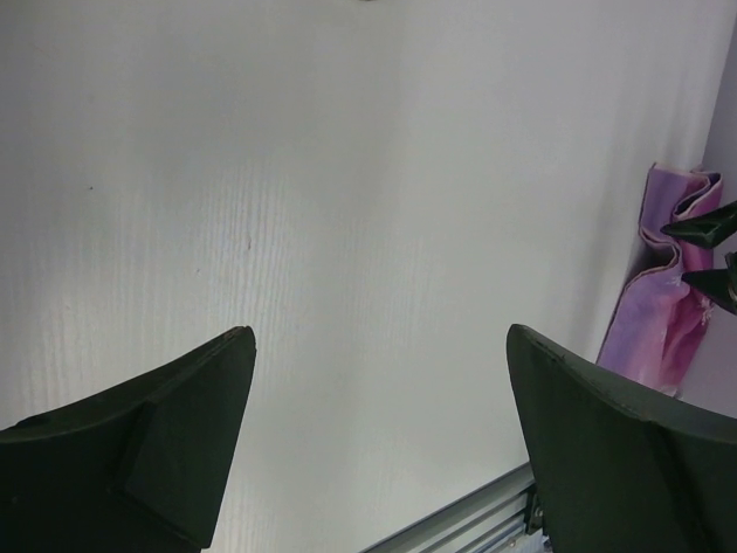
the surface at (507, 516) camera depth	553 millimetres
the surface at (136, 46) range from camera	213 millimetres
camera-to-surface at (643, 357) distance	651 millimetres
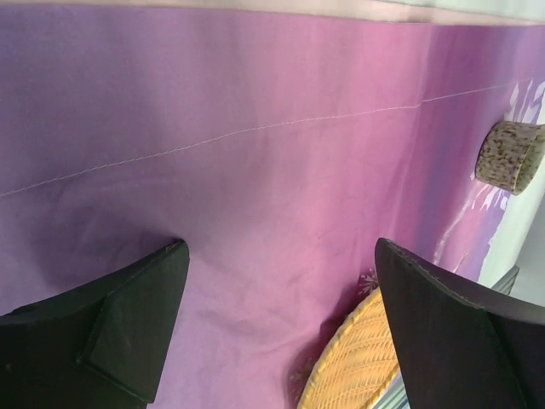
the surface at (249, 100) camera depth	135 millimetres
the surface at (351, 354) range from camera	288 millimetres
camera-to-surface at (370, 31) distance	163 millimetres
